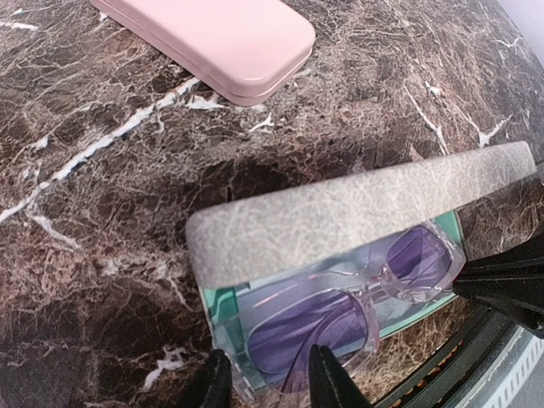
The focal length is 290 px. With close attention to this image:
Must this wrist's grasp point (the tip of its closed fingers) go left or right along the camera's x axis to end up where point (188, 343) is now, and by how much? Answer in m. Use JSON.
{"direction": "left", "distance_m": 0.039}

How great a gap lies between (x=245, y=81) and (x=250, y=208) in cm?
9.5

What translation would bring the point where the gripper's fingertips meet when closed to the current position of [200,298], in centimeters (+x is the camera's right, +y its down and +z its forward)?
(-3.3, -0.9, 4.0)

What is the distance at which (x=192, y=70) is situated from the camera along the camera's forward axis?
15.1 cm

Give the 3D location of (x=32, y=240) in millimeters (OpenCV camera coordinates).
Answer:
(-120, 18, 117)

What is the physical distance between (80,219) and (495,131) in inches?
13.59

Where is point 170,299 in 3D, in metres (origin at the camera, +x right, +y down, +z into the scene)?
(-0.045, 0.045, 0.130)

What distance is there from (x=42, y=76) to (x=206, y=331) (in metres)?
0.181

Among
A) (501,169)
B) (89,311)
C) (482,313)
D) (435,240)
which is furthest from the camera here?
(482,313)

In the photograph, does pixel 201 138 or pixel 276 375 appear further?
pixel 201 138

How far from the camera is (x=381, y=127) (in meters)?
0.181

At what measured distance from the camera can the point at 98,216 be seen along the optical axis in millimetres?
129

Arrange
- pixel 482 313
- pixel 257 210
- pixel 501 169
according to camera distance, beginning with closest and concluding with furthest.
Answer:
pixel 257 210, pixel 501 169, pixel 482 313

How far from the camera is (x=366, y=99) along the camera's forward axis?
0.601 feet

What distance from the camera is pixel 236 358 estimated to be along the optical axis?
0.413 feet

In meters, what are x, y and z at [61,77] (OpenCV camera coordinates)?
(-0.125, -0.078, 0.138)

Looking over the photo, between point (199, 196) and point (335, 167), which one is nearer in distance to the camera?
point (199, 196)

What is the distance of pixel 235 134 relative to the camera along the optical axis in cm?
15.5

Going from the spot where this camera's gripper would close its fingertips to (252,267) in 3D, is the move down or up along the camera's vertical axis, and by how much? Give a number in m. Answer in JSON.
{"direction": "up", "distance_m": 0.041}

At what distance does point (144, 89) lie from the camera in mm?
148

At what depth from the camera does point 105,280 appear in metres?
0.124

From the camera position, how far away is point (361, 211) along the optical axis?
6.7 cm

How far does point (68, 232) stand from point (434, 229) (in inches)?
7.84

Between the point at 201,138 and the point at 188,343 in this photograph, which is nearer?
the point at 188,343

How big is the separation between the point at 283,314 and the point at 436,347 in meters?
0.118

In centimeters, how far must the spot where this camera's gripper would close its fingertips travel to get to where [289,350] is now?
3.7

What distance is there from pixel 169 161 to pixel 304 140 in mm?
76
